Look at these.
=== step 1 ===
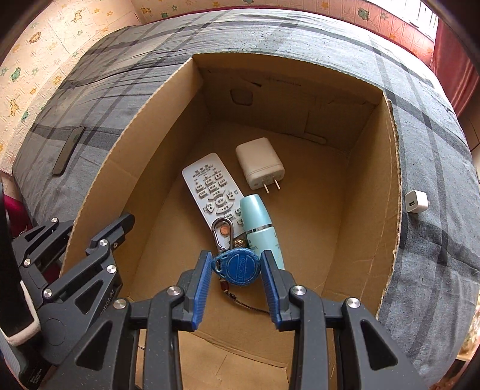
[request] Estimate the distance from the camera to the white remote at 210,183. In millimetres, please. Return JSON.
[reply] {"answer_mm": 195}
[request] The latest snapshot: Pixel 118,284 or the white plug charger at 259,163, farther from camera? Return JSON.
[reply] {"answer": "white plug charger at 259,163"}
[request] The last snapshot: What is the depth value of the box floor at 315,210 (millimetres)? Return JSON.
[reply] {"answer_mm": 195}
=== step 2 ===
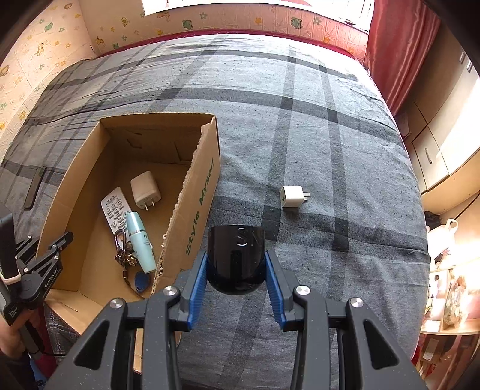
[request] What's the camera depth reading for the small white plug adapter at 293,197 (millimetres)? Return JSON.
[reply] {"answer_mm": 260}
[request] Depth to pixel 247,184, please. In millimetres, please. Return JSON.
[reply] {"answer_mm": 292}
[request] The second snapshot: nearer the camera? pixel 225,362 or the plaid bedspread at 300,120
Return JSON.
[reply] {"answer": "pixel 225,362"}
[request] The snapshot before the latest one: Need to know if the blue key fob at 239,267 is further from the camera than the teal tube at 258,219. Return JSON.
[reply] {"answer": false}
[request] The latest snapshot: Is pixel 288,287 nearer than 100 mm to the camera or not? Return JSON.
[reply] {"answer": true}
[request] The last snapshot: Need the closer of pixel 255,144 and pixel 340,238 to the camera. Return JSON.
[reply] {"answer": "pixel 340,238"}
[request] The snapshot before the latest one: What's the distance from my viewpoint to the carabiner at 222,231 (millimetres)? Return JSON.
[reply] {"answer_mm": 182}
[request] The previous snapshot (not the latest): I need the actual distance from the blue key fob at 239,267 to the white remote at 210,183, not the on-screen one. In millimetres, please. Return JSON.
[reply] {"answer_mm": 109}
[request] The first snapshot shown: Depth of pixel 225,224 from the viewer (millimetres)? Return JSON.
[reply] {"answer_mm": 184}
